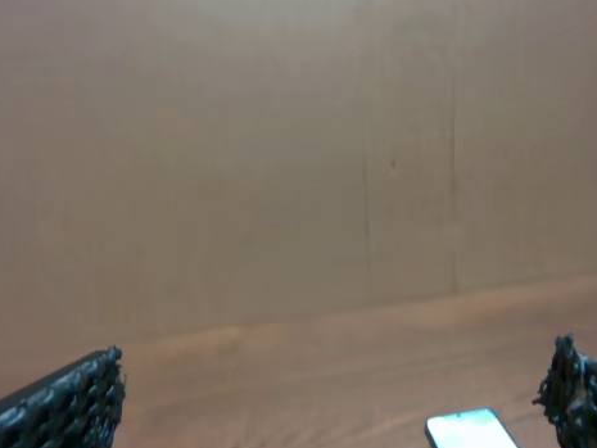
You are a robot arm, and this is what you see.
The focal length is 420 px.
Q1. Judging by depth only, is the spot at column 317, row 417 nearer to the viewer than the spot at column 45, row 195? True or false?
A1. True.

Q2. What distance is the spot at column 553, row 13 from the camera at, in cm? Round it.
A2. 60 centimetres.

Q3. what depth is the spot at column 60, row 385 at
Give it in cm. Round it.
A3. Depth: 8 centimetres.

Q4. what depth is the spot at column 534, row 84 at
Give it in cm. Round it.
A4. The spot at column 534, row 84 sits about 63 centimetres away.

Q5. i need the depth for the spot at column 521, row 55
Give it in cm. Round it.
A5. Maybe 61 centimetres.

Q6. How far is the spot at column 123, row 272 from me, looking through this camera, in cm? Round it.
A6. I'd say 66 centimetres.

